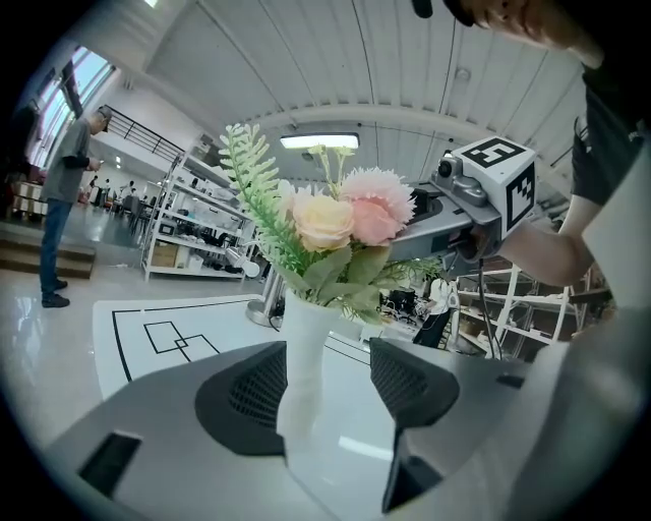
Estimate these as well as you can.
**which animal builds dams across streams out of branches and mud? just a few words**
the beaver

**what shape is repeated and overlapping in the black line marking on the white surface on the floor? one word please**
squares

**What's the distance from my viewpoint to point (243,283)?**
3.245m

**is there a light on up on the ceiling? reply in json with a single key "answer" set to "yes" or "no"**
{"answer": "yes"}

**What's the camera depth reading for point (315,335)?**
0.132m

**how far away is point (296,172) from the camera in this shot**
3.397m

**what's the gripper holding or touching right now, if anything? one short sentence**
the gripper has a white vase of flowers between its black fingers.

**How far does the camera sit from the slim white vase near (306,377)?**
0.135m

